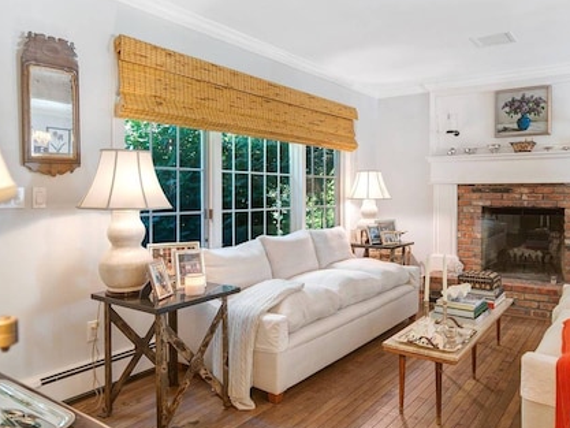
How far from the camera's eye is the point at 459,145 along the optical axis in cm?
519

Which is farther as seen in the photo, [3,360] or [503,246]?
[503,246]

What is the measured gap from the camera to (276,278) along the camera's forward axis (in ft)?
11.8

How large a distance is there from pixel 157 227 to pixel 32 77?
1.27 meters

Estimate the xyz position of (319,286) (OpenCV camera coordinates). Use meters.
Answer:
(0.24, 0.50, 3.29)

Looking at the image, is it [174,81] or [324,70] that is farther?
[324,70]

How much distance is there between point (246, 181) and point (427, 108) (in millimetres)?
2573

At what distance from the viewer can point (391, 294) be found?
3880mm

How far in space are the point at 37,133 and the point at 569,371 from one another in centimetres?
281

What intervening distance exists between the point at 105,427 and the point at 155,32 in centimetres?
275

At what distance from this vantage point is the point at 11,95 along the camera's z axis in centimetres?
251

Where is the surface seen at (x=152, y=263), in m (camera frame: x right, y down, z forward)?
(-0.70, 0.26, 2.56)

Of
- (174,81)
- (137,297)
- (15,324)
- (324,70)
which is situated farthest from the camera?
(324,70)

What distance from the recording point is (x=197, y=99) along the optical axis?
11.1ft

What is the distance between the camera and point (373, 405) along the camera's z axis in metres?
2.68

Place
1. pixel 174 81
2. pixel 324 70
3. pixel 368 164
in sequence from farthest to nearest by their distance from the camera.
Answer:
pixel 368 164, pixel 324 70, pixel 174 81

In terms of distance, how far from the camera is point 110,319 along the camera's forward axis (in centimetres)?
261

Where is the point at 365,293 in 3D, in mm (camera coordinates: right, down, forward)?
(622, 603, 3590)

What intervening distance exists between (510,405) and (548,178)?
2.80 meters

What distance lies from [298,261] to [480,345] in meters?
1.55

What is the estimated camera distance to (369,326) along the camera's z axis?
3.55 m

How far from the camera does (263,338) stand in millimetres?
2697
